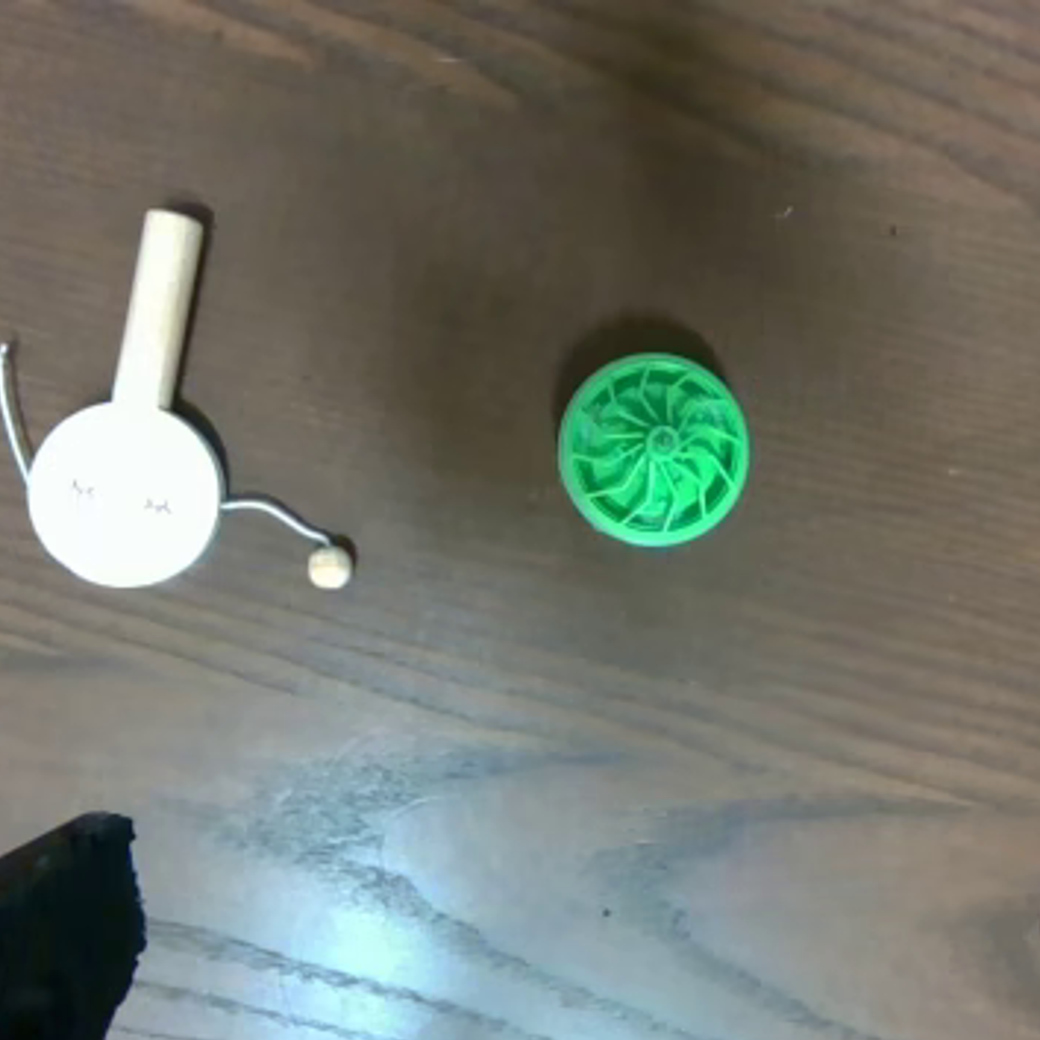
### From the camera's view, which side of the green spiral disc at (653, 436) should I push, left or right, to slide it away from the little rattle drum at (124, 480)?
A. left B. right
A. left

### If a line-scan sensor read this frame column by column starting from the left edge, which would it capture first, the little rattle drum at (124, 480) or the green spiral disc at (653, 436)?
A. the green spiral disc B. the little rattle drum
B. the little rattle drum

